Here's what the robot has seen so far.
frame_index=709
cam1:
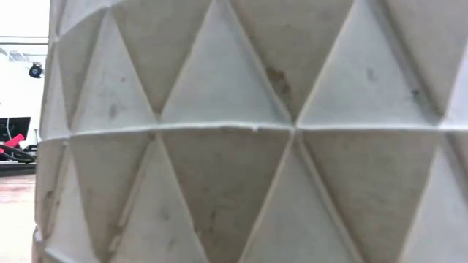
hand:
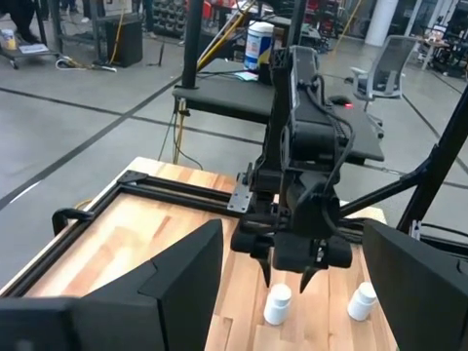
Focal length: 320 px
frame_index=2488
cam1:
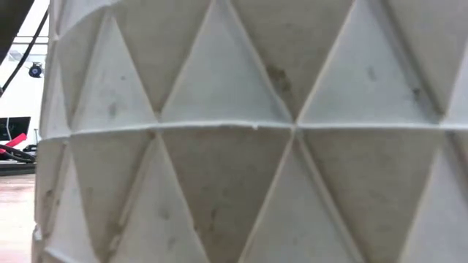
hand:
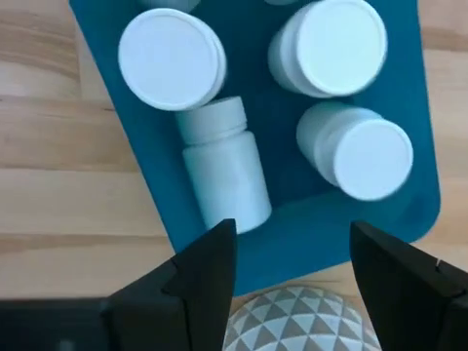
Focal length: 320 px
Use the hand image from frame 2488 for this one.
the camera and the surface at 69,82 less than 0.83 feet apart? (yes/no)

Yes

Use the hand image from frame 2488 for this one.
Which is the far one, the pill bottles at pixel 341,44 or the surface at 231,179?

The surface at 231,179 is deeper.

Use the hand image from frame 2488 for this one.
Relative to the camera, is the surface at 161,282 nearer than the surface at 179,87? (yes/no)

Yes

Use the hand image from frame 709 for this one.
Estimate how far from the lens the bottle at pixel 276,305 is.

1.8 feet.

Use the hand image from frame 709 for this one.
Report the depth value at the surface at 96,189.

Depth: 7.5 feet.

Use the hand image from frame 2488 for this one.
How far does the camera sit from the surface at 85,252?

The camera is 0.7 feet from the surface at 85,252.

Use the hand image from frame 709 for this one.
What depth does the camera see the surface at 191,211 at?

2.7 feet, roughly.

